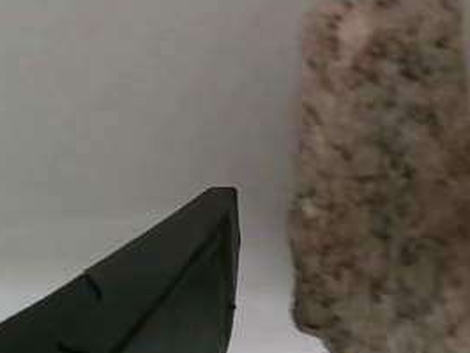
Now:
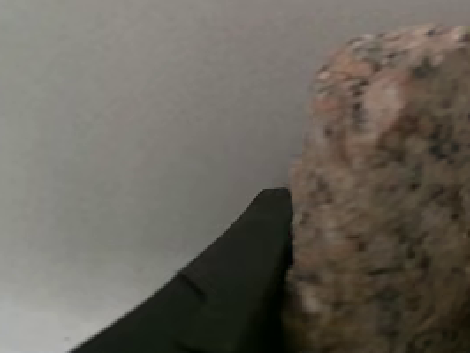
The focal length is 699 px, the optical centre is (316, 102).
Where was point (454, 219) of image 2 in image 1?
[434, 136]
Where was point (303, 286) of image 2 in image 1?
[303, 202]
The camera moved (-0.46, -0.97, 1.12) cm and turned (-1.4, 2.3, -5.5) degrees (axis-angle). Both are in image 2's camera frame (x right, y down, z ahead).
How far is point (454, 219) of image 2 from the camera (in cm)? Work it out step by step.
In image 1: (434, 136)
Lens distortion: small
With the camera's turn undone = (434, 136) rotated by (1.4, -2.3, 5.5) degrees = (402, 129)
Shift in y = 129 - 219 = -90 px
Pixels from centre = 129 - 102 = 27 px
Depth = (focal length * move down - pixels from centre * move ahead) / shift = (699 * (-0.97) - 27 * 1.12) / (-90) = (-678.03 - 30.24) / (-90) = -708.27 / (-90) = 7.9 cm
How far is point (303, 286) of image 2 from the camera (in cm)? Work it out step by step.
In image 1: (303, 202)
Lens distortion: small
With the camera's turn undone = (303, 202) rotated by (1.4, -2.3, 5.5) degrees = (266, 182)
Shift in y = 182 - 286 = -104 px
Pixels from centre = 182 - 102 = 80 px
Depth = (focal length * move down - pixels from centre * move ahead) / shift = (699 * (-0.97) - 80 * 1.12) / (-104) = (-678.03 - 89.6) / (-104) = -767.63 / (-104) = 7.4 cm
